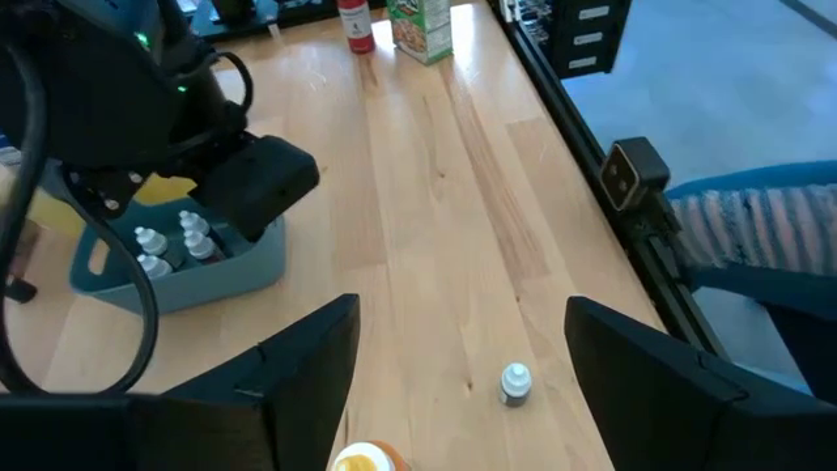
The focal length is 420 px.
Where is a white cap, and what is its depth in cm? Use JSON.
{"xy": [515, 373], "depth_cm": 25.1}
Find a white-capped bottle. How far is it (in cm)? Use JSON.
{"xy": [152, 241], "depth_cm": 34.5}
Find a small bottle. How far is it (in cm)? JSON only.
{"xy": [202, 247], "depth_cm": 34.1}
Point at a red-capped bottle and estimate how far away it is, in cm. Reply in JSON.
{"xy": [364, 39], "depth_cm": 53.4}
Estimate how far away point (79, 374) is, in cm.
32.9
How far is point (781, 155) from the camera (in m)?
1.433
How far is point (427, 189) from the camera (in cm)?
40.1
